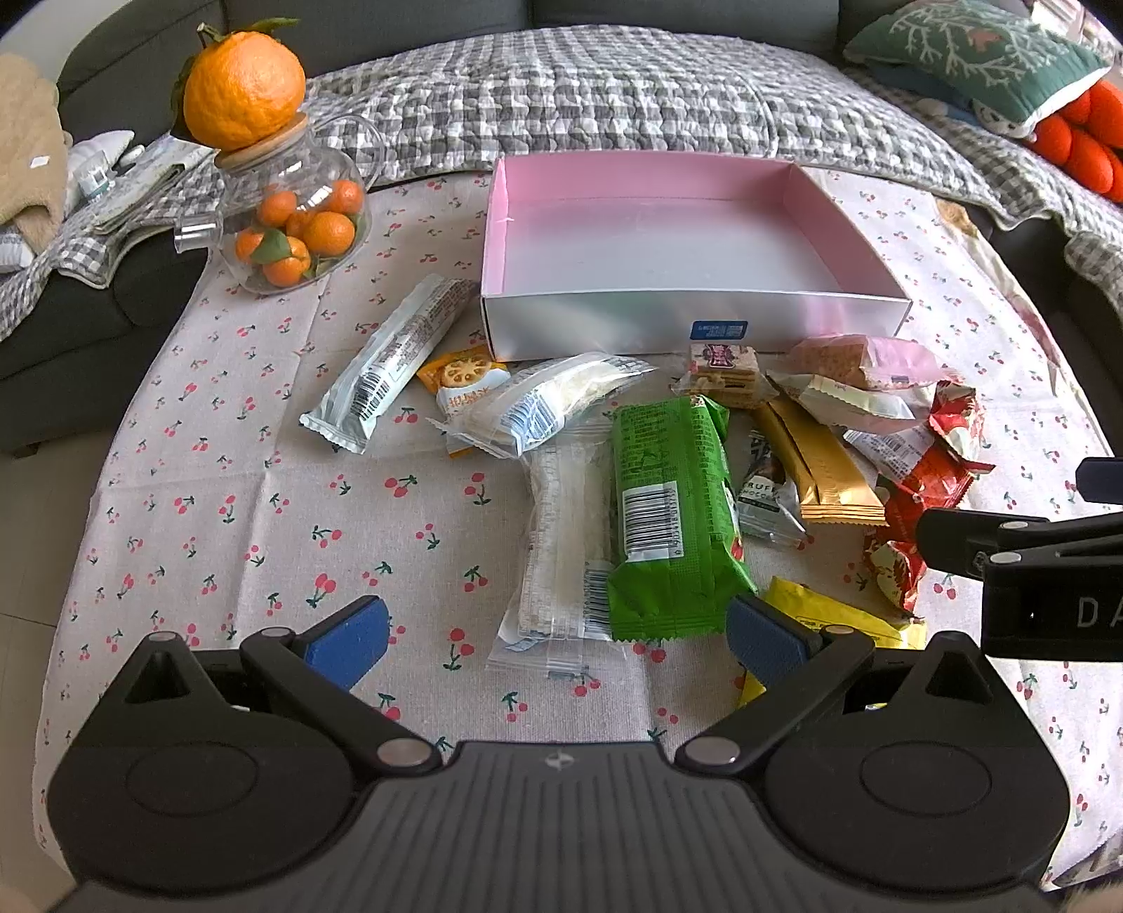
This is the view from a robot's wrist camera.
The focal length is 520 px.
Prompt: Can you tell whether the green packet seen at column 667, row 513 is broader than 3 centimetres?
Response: yep

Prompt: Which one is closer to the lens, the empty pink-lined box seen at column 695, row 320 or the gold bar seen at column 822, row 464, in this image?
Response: gold bar

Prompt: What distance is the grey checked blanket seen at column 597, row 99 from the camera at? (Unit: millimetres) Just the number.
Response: 391

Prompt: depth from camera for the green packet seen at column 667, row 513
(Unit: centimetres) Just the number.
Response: 19

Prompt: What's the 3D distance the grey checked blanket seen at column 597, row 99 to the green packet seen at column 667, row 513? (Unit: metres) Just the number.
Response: 0.42

